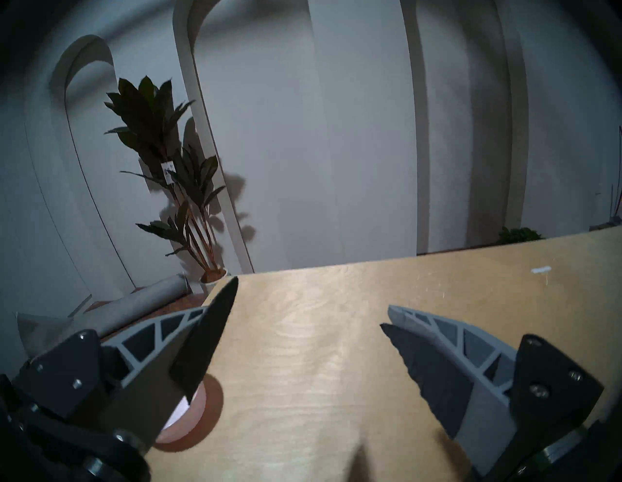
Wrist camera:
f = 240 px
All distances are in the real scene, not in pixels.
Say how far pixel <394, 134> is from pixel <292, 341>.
Around 1353 mm, point to point.
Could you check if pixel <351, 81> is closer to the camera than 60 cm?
nope
